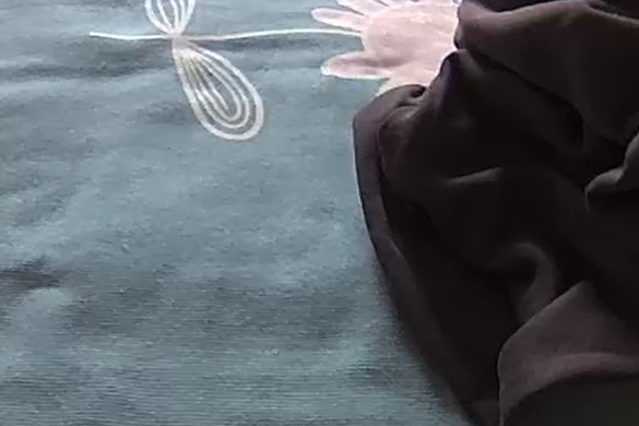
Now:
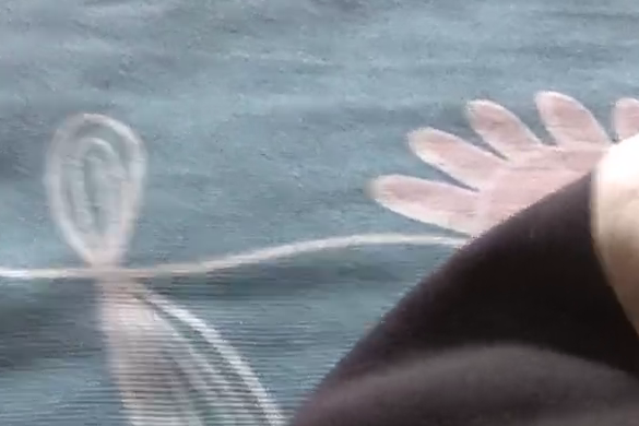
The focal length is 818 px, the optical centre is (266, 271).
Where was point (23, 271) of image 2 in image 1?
[131, 36]
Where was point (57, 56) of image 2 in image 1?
out of view
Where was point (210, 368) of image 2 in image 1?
[224, 74]
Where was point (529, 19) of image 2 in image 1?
out of view
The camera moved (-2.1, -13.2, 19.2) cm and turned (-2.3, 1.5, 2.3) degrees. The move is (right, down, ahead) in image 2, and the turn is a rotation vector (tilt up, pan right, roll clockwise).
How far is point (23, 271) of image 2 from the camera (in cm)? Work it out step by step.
In image 1: (131, 36)
Lens distortion: too large to triangulate
Depth ~ 20.5 cm
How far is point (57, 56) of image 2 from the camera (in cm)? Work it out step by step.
In image 1: out of view, so can't triangulate
Depth ~ 25.7 cm
